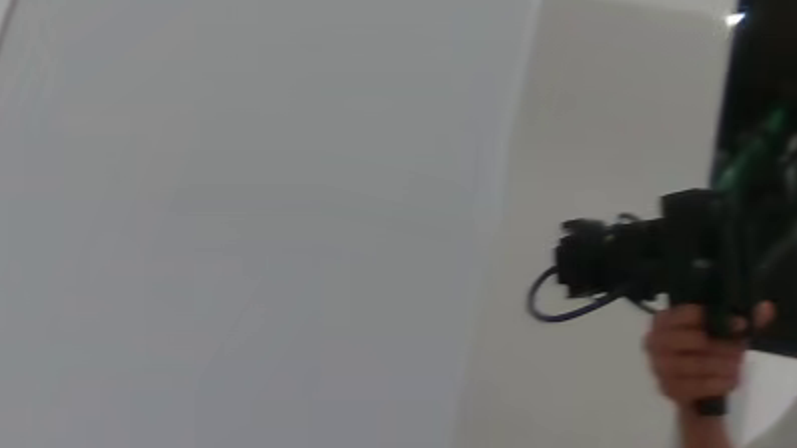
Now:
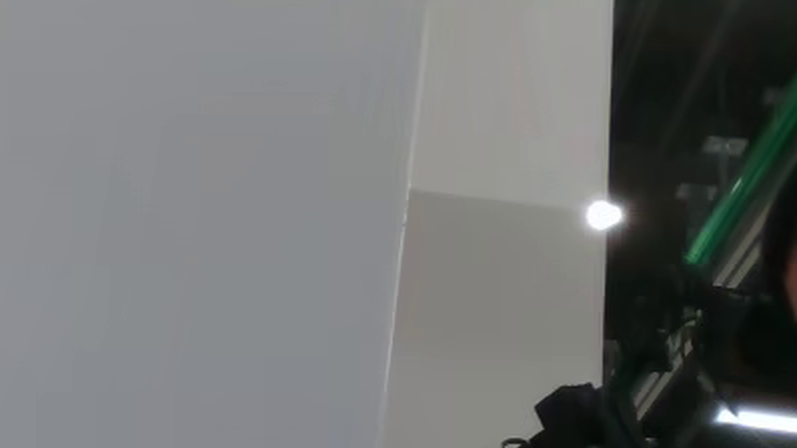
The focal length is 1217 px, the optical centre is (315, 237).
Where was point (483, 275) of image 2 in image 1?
[595, 76]
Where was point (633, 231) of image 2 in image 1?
[753, 34]
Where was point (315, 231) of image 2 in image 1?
[437, 31]
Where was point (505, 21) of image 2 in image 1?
out of view
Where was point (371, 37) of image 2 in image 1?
out of view
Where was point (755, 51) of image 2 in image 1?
out of view
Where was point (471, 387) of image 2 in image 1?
[571, 189]
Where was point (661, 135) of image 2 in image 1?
out of view
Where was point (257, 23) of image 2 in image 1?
out of view
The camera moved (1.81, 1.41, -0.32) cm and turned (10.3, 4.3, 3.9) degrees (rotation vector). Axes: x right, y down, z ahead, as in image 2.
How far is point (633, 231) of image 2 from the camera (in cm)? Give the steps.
Same point in image 1: (753, 34)
Lens distortion: small
With the camera's turn undone = (753, 34) rotated by (-10.3, -4.3, -3.9) degrees = (640, 232)
Disparity in x = 640 − 633 = 7 px, too small to triangulate
Depth ≈ 603.3 cm
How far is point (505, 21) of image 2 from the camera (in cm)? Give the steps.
Same point in image 1: out of view, so can't triangulate
Depth ≈ 261.8 cm
